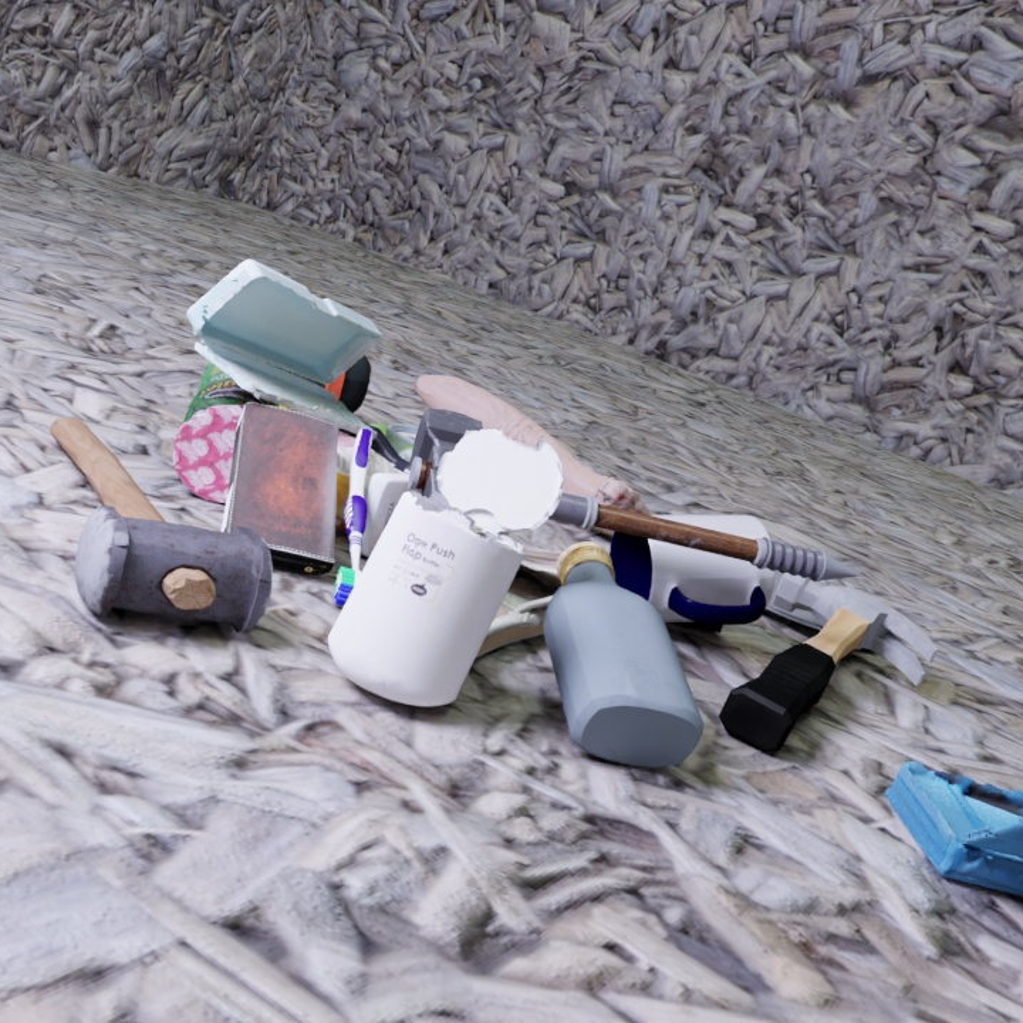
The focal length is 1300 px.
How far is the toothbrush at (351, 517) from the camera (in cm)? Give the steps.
Edge pixels: (366, 427), (345, 603)
Physical size across the view ≈ 11.8 cm
Size in pixels = √((366 − 345)² + (603 − 427)²) = 177 px
Depth = focal length × physical size / size in pixels = 1300 × 11.8 / 177 = 86.7 cm
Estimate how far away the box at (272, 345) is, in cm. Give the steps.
Edge pixels: (193, 332), (358, 418)
Physical size across the view ≈ 13.9 cm
Size in pixels = √((358 − 193)² + (418 − 332)²) = 186 px
Depth = focal length × physical size / size in pixels = 1300 × 13.9 / 186 = 97.2 cm
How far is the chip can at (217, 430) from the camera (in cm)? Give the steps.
Edge pixels: (232, 380), (191, 492)
Physical size across the view ≈ 9.3 cm
Size in pixels = √((232 − 191)² + (492 − 380)²) = 119 px
Depth = focal length × physical size / size in pixels = 1300 × 9.3 / 119 = 101.6 cm
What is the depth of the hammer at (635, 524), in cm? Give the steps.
Edge pixels: (410, 462), (857, 573)
Physical size across the view ≈ 31.3 cm
Size in pixels = √((857 − 410)² + (573 − 462)²) = 461 px
Depth = focal length × physical size / size in pixels = 1300 × 31.3 / 461 = 88.3 cm
